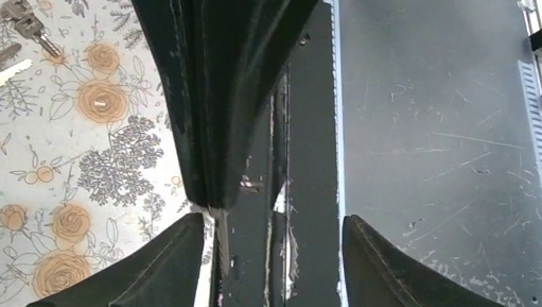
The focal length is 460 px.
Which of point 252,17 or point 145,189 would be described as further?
point 145,189

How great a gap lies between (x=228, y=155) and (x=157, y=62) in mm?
29

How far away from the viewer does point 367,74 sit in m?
0.539

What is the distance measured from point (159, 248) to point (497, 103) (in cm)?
64.1

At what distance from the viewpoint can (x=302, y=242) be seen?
42.6 centimetres

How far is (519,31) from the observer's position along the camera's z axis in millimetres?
730

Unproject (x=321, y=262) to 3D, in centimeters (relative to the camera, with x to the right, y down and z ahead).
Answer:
(4.8, 10.3, 42.8)

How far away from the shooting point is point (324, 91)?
1.637ft

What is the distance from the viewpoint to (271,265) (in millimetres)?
408

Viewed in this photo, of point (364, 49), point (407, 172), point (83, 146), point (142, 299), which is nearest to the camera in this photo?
point (142, 299)

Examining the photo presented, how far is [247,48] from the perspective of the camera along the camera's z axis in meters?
0.102

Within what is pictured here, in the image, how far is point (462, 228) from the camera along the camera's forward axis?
20.77 inches

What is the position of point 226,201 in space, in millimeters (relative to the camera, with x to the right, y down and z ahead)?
(-12, 13, 127)

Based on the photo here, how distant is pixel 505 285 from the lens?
528 millimetres

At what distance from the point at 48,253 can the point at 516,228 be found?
0.532 meters

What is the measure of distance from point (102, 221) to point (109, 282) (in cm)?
28.8

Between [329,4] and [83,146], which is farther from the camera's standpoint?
[329,4]

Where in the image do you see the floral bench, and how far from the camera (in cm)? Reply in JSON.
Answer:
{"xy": [102, 171], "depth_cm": 37.1}
